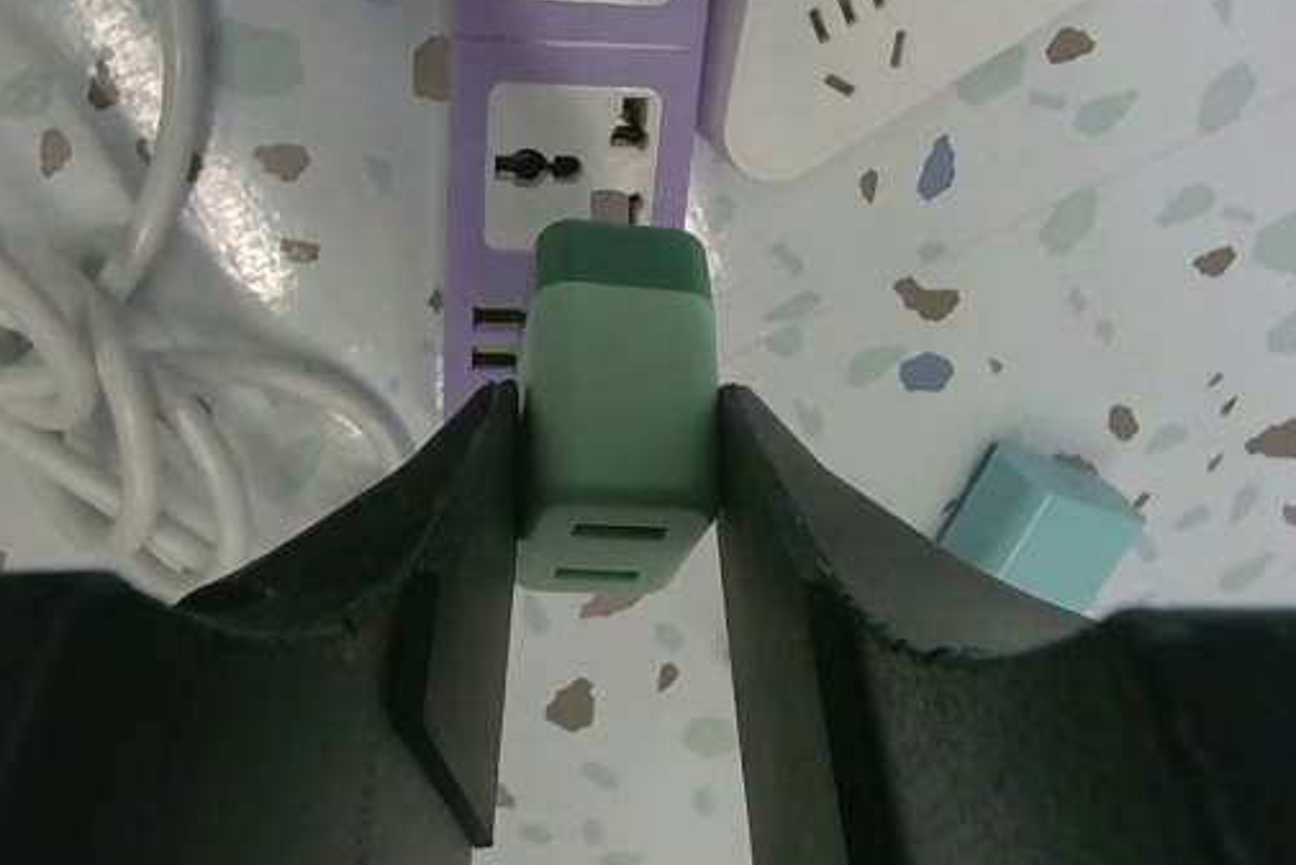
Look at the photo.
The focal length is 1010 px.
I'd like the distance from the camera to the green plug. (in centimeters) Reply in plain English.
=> Maybe 14 centimeters.
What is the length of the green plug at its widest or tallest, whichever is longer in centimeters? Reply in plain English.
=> My estimate is 5 centimeters.
